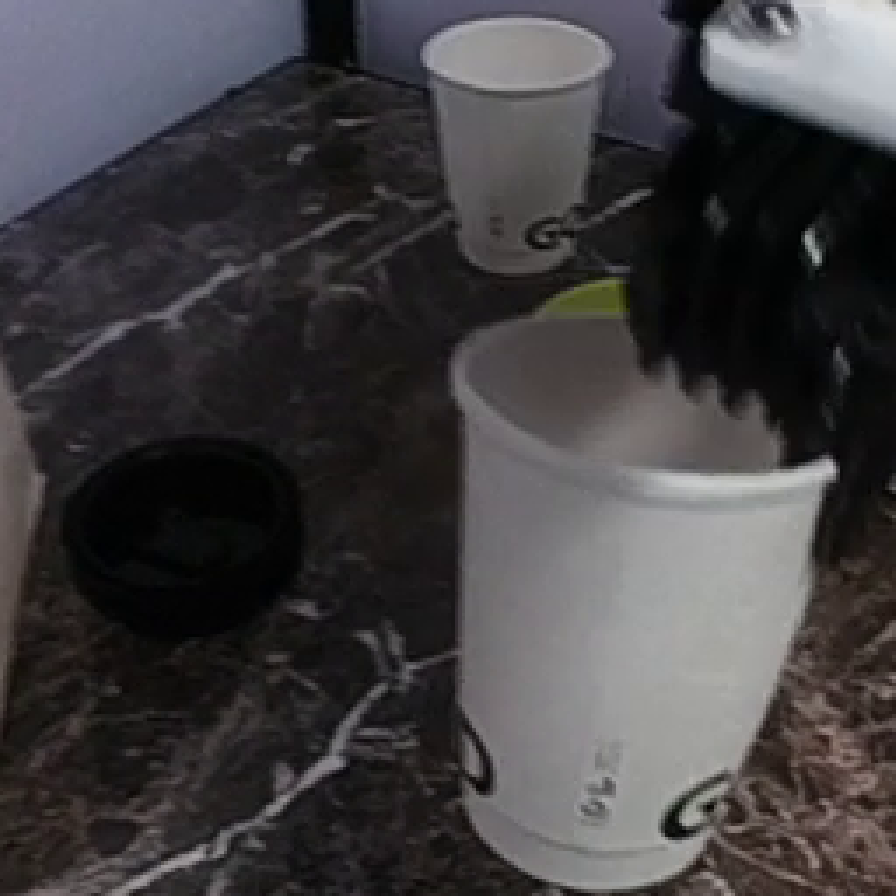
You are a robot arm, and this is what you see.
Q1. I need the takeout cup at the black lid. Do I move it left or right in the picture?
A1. Left

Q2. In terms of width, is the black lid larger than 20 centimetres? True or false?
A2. False

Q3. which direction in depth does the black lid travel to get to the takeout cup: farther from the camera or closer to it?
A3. Closer

